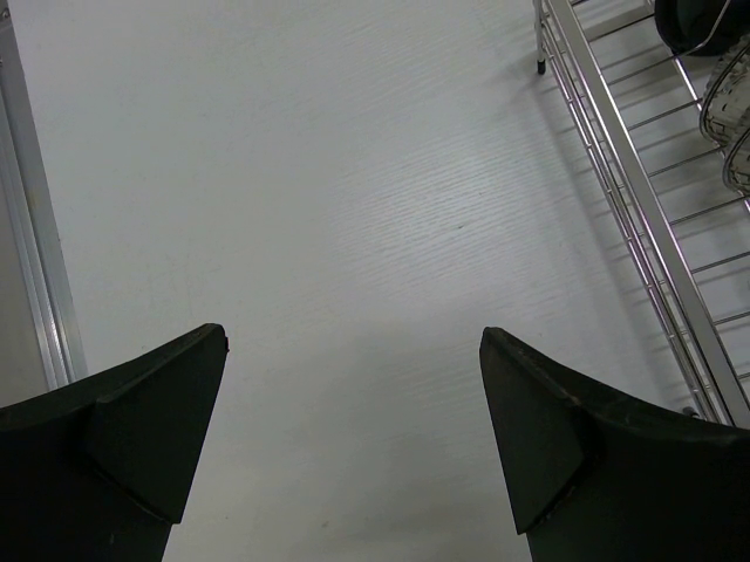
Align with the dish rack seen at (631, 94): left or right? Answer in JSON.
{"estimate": "right"}
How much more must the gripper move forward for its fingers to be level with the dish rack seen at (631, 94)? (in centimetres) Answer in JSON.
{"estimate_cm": 20.0}
